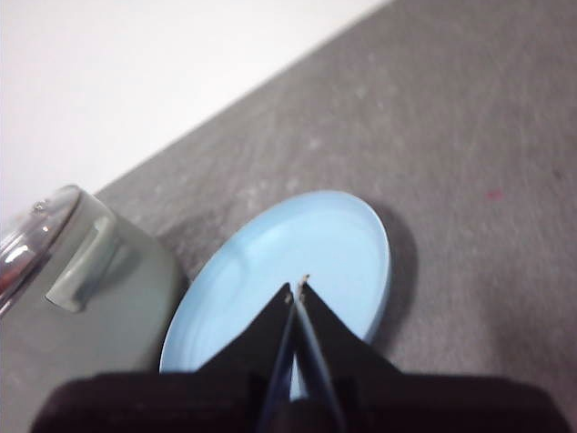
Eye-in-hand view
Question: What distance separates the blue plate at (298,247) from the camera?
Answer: 35.0 cm

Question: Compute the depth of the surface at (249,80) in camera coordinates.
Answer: 79.2 cm

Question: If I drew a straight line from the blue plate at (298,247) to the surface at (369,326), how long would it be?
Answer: 12.7 cm

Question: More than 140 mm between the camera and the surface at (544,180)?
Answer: yep

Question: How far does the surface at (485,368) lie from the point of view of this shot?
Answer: 19.7 cm

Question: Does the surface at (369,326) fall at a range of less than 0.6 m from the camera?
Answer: yep

